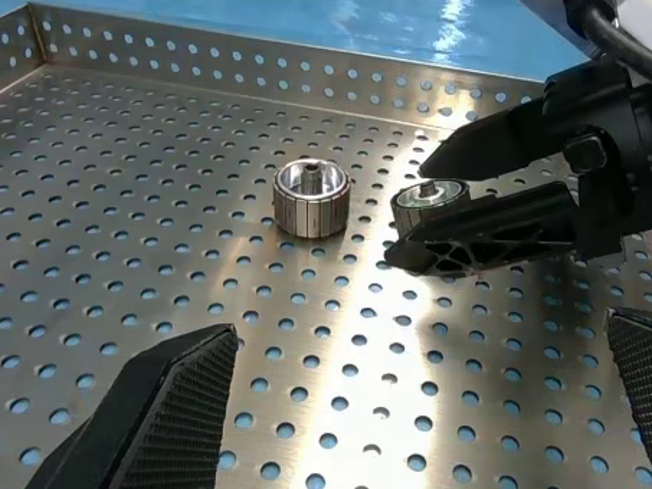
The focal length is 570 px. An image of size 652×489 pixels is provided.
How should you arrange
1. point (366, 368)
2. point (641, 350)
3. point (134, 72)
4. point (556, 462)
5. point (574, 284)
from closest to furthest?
point (641, 350) → point (556, 462) → point (366, 368) → point (574, 284) → point (134, 72)

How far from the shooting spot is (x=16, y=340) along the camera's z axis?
214 millimetres

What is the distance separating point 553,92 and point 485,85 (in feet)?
0.455

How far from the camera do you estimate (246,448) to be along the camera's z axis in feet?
0.597

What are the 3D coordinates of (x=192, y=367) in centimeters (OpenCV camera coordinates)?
(-2.0, 1.9, 8.7)

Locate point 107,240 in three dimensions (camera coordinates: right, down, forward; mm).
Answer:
(-95, -1, 256)

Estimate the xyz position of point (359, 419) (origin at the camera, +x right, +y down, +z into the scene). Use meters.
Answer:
(0.011, 0.059, 0.190)

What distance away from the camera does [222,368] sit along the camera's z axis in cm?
10.1

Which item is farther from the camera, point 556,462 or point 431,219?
point 431,219

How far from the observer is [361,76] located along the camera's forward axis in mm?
335

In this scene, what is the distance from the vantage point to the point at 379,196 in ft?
0.934

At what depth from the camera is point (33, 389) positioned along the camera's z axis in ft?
0.651

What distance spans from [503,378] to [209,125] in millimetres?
219

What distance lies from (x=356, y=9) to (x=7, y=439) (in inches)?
16.80

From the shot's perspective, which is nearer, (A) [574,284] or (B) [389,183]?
(A) [574,284]

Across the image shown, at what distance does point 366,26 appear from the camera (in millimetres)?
466

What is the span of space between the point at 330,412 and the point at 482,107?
0.692 feet

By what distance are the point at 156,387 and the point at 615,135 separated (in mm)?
153

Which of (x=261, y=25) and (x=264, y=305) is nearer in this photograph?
(x=264, y=305)

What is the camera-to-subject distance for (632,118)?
0.546 feet

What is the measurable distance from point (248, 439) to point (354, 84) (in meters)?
0.225

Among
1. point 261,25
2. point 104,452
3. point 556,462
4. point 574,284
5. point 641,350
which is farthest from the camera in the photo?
point 261,25

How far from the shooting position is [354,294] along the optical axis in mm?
233
